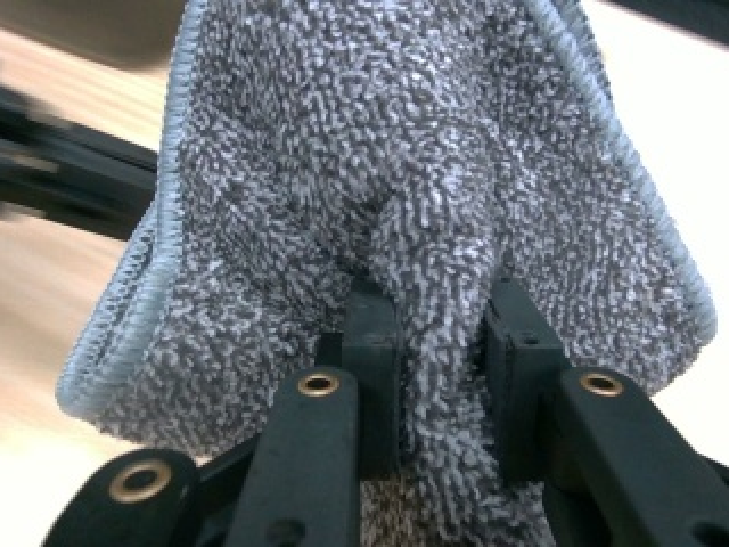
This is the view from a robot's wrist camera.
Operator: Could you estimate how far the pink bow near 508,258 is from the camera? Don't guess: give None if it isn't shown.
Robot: None
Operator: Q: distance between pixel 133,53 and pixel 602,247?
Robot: 26.8 centimeters
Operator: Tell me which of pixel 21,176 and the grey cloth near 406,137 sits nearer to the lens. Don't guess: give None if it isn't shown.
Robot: The grey cloth near 406,137
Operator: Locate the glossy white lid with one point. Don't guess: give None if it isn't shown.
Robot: None
